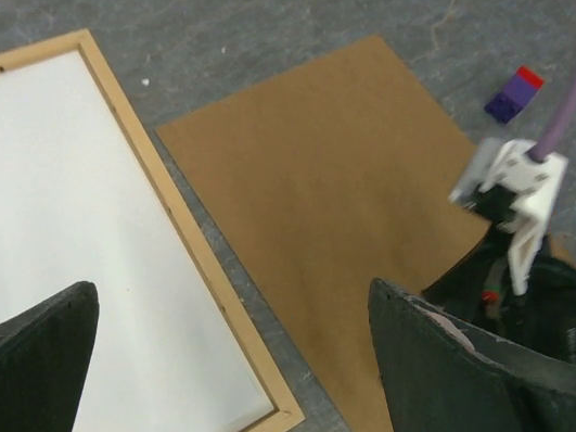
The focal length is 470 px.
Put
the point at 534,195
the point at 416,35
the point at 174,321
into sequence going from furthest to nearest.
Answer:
the point at 416,35 → the point at 174,321 → the point at 534,195

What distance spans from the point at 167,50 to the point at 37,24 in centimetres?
14.0

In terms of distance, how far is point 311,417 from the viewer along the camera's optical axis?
0.389 meters

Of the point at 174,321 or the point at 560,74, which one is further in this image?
the point at 560,74

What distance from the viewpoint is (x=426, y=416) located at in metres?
0.105

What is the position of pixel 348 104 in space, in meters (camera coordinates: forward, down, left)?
(0.534, -0.123, -0.065)

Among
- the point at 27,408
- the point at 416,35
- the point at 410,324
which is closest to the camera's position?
the point at 27,408

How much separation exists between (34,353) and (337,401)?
343mm

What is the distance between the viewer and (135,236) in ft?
1.349

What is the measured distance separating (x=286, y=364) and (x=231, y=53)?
13.31 inches

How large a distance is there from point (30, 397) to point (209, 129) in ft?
1.327

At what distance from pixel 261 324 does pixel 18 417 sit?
32.8 cm

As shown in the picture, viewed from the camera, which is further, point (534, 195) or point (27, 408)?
point (534, 195)

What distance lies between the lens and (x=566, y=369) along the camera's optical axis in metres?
0.085

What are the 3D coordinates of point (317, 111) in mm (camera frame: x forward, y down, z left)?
(520, -113, -30)

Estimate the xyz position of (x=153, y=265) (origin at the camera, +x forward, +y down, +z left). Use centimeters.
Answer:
(40.5, 4.4, 12.0)

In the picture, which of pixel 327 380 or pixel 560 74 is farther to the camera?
pixel 560 74

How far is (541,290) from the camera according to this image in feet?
0.909

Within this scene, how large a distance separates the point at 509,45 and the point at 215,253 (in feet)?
1.584

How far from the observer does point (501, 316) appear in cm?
26.7

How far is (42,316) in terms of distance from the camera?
0.103m

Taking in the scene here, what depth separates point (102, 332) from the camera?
1.219 feet

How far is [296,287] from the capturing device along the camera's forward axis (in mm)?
432
